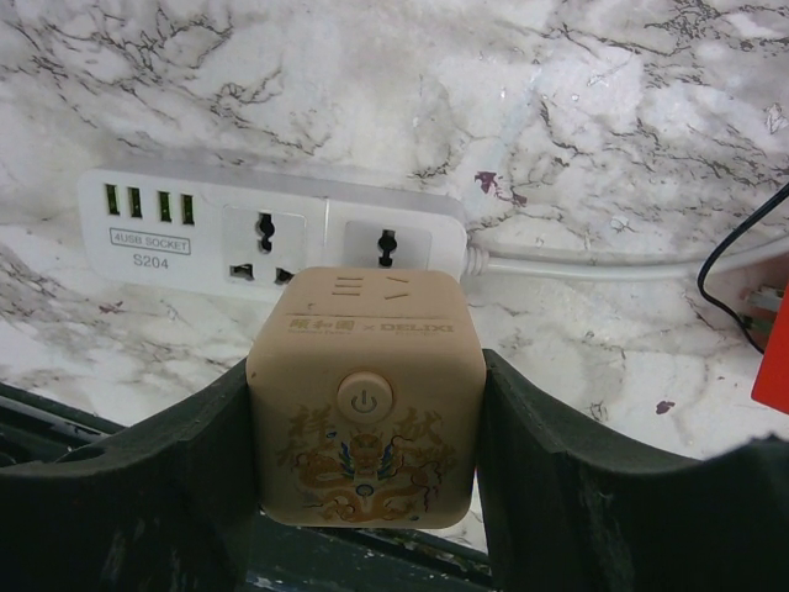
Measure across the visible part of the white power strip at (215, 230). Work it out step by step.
Actual span: about 15.8 cm
Edge pixels: (81, 214), (464, 260)
Span in the image = sqrt((464 - 81)^2 + (260 - 214)^2) = 386 px
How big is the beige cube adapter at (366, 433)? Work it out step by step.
Actual span: about 7.3 cm
Edge pixels: (366, 269), (366, 526)
Span in the image = 526 - 269 = 257 px
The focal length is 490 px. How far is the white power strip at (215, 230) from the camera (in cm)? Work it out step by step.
Depth = focal length * actual span / span in the image = 490 * 15.8 / 386 = 20.1 cm
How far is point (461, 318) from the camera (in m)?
0.125
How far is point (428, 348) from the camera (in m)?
0.110
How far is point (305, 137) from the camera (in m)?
0.207
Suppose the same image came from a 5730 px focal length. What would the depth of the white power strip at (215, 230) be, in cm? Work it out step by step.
Depth = focal length * actual span / span in the image = 5730 * 15.8 / 386 = 234.5 cm
